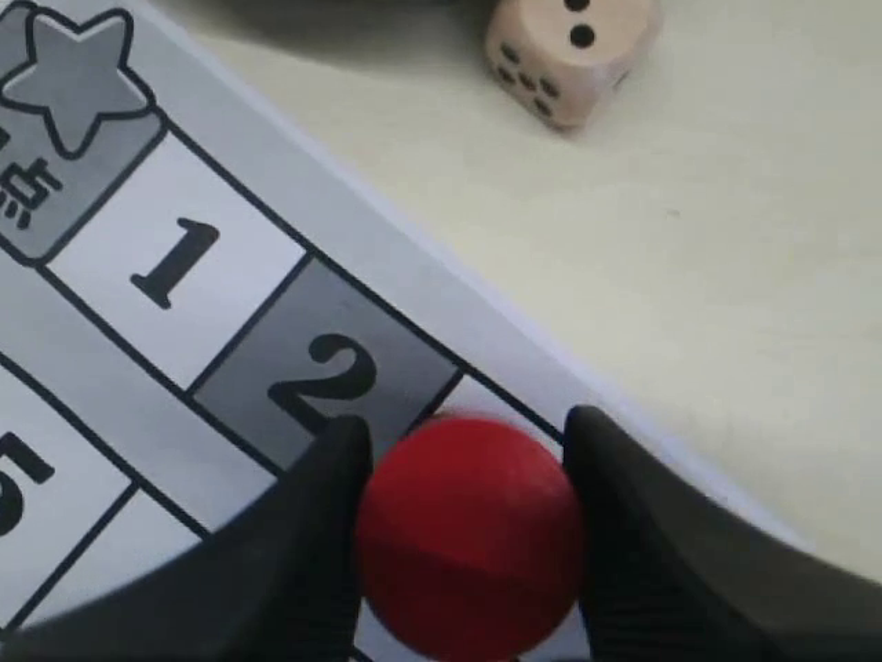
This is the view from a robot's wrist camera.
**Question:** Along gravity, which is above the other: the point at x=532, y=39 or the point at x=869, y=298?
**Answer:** point at x=532, y=39

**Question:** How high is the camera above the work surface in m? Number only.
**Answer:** 0.161

